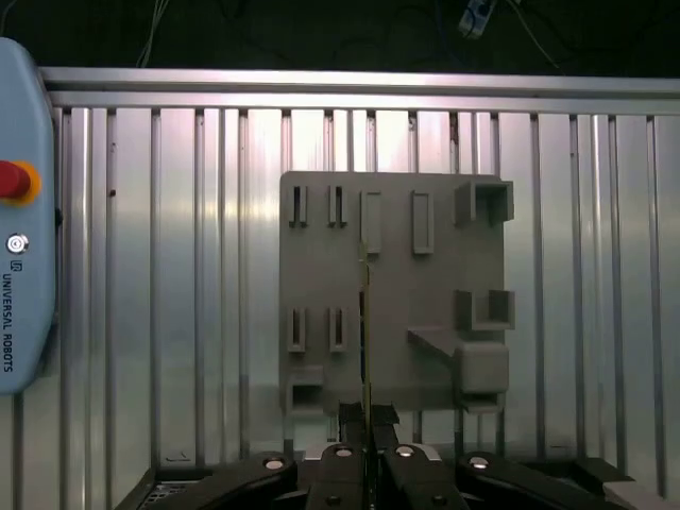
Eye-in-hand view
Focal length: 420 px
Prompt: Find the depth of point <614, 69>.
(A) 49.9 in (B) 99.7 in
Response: A

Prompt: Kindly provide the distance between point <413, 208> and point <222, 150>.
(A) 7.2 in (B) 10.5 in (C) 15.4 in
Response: A

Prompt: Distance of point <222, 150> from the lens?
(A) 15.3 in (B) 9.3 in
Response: A

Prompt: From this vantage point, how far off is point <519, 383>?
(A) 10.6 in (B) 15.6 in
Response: B

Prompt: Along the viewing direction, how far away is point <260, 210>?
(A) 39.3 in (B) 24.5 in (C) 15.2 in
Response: C

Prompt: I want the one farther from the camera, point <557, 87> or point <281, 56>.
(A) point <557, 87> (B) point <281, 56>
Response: B

